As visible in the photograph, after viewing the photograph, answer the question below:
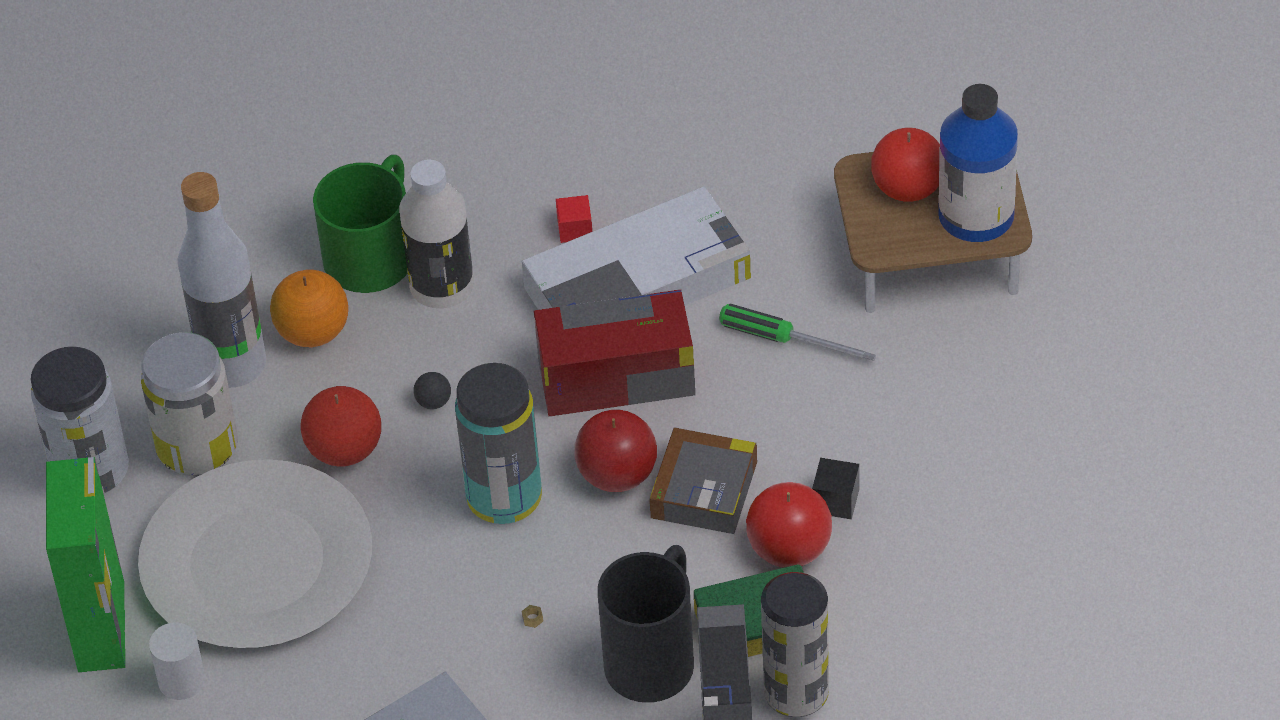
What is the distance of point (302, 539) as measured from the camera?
3426 millimetres

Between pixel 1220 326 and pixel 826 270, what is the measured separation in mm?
349

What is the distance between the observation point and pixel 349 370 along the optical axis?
3.547m

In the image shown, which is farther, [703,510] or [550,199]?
[550,199]

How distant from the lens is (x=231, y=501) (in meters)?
3.450

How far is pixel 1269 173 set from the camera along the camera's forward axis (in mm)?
3647

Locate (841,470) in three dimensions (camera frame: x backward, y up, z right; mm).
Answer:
(-3410, -93, 169)

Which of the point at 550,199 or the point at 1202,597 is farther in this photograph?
the point at 550,199

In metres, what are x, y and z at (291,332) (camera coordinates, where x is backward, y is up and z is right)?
(-3.529, 0.024, -0.303)

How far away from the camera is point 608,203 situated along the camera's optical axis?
3658mm

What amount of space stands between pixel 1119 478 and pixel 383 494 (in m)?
0.625

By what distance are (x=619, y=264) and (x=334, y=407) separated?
0.296m

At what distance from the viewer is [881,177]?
11.549ft

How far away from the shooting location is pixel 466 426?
333.8 cm

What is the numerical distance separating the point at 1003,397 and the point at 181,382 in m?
0.704

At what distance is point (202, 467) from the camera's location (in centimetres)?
346.6

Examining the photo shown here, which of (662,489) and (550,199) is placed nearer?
(662,489)
